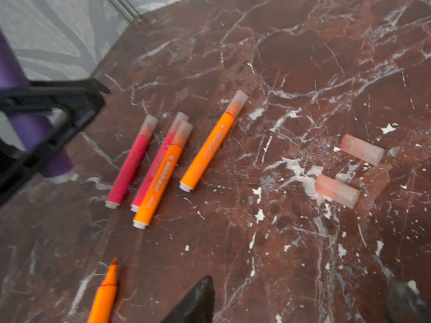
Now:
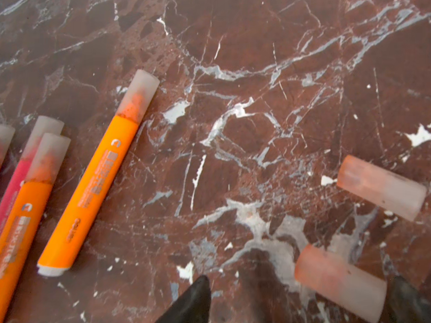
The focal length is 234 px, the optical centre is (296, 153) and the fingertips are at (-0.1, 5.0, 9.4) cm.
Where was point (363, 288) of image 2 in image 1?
[347, 192]
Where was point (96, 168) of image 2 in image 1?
[212, 138]
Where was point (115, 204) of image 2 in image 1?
[218, 160]
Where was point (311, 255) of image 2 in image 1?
[322, 179]
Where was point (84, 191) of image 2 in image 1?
[206, 149]
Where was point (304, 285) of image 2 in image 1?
[319, 195]
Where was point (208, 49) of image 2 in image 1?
[277, 81]
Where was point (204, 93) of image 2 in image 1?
[273, 104]
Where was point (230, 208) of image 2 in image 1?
[283, 162]
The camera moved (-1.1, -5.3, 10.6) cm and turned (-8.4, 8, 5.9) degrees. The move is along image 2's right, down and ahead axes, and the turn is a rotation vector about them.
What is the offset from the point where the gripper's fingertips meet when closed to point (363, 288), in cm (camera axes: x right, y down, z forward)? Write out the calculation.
Match in image 1: (347, 192)
Lens distortion: small
With the camera's turn undone = (347, 192) rotated by (8.4, -8, -5.9) degrees = (315, 153)
Shift in y = 153 − 288 = -135 px
Pixels from centre = 153 − 153 = 0 px
Depth = (focal length × move down − pixels from centre × move ahead) ÷ shift = (234 × (-5.3) − 0 × 10.6) ÷ (-135) = (-1240.2 − 0) ÷ (-135) = -1240.2 ÷ (-135) = 9.2 cm
Right of the camera ≈ 2.6 cm
Down from the camera ≈ 5.0 cm
From the fingertips = (right, down, depth) − fingertips = (2.6, 5.0, 9.2) − (-0.1, 5.0, 9.4) = (2.7, 0.0, -0.2) cm
Between the fingers? maybe
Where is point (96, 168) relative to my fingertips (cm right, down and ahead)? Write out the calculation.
Match in image 1: (212, 138)
Lens distortion: small
With the camera's turn undone = (212, 138) rotated by (8.4, -8, -5.9) degrees = (168, 112)
Shift in x = 168 − 96 = 72 px
Pixels from centre = 168 − 296 = -128 px
Depth = (focal length × move right − pixels from centre × move ahead) ÷ shift = (234 × (-1.1) − (-128) × 10.6) ÷ 72 = (-257.4 − (-1356.8)) ÷ 72 = 1099.4 ÷ 72 = 15.3 cm
Right of the camera = (x − centre x) × depth ÷ focal length = (96 − 296) × 15.3 ÷ 234 = -13.1 cm
Down from the camera = (y − centre y) × depth ÷ focal length = (168 − 153) × 15.3 ÷ 234 = 1.0 cm
From the fingertips = (right, down, depth) − fingertips = (-13.1, 1.0, 15.3) − (-0.1, 5.0, 9.4) = (-13.0, -4.0, 5.9) cm
Between the fingers? no
